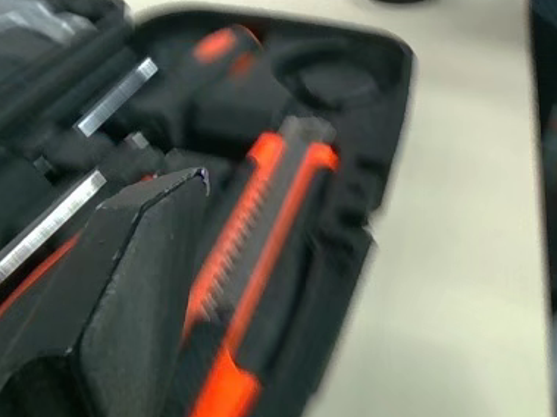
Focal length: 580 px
[request] So how far away from us is point 52,247 in this picture?
[reply] about 7.0 in
[request] From where this photo was taken, how far away is point 309,113?
[reply] about 9.0 in
[request] Is it point 437,367 or point 446,193 that's closer to the camera?
[reply] point 437,367
[request] Would you say point 69,74 lies more than 4.3 in from where the camera is?
[reply] yes
[request] Is it the case that point 24,75 lies farther from the camera than point 419,19?
[reply] no
[request] Measure the straight-line distance from point 437,367 to point 24,75.
[reply] about 7.4 in
